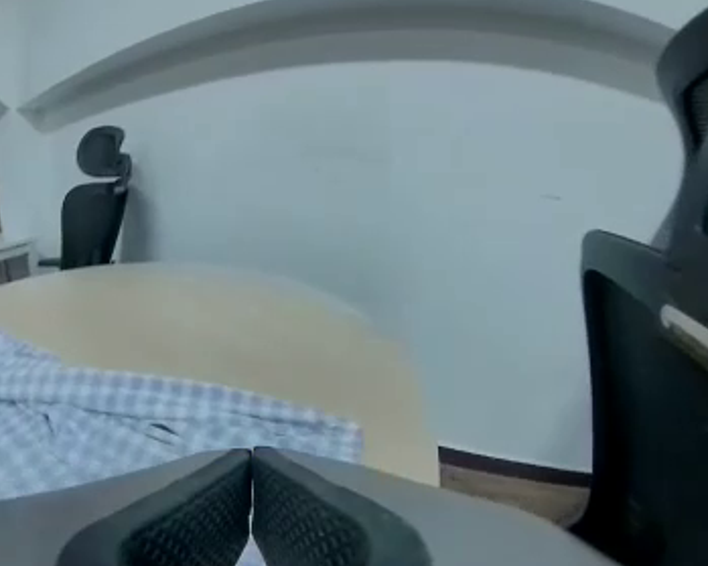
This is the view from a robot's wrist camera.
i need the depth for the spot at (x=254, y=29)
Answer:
Around 80.3 cm.
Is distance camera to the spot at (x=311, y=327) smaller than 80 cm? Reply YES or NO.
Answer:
YES
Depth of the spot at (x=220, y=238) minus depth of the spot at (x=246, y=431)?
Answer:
Around 79.9 cm, I think.
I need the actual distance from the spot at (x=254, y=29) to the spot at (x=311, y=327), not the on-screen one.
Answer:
The distance is about 97.1 cm.
